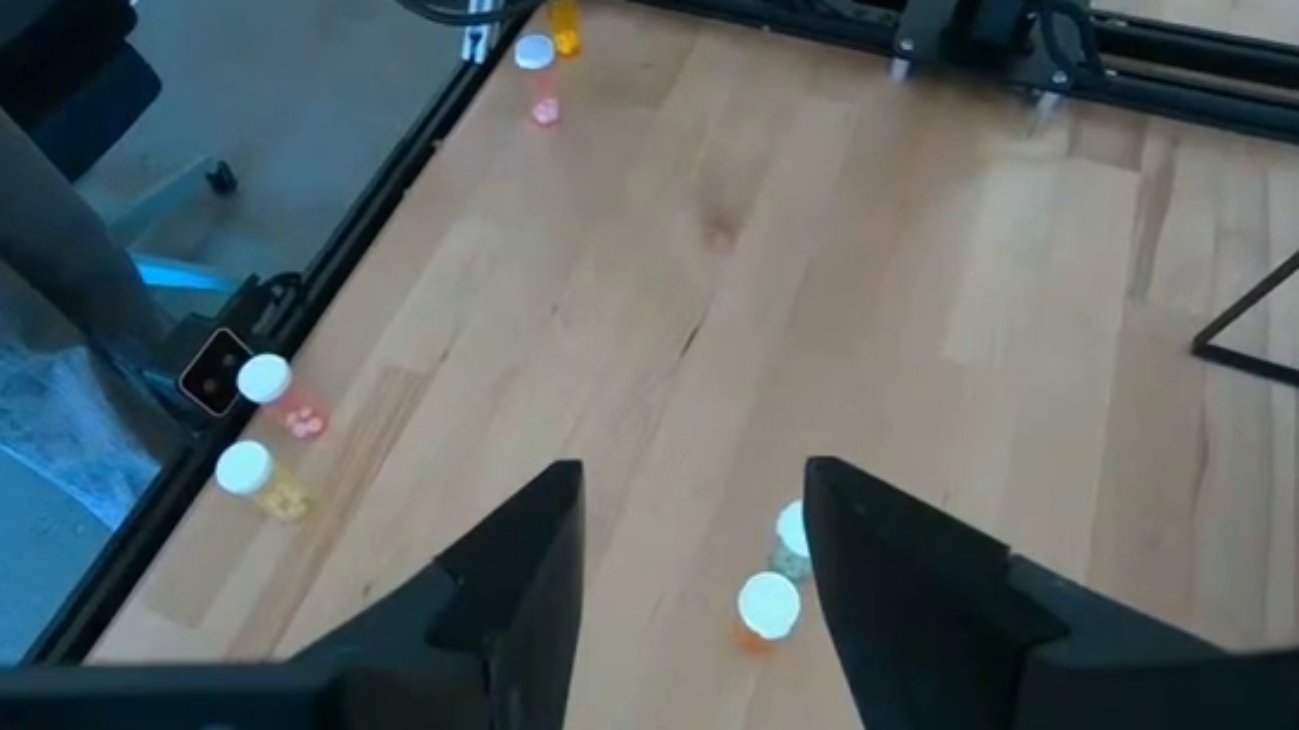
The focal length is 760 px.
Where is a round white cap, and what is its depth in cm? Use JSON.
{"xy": [771, 596], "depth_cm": 33.2}
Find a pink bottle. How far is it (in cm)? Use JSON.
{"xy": [268, 386], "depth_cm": 40.9}
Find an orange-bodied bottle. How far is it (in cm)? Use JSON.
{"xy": [563, 5], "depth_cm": 58.1}
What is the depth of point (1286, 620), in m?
0.367
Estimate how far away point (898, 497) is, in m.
0.090
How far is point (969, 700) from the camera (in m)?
0.065
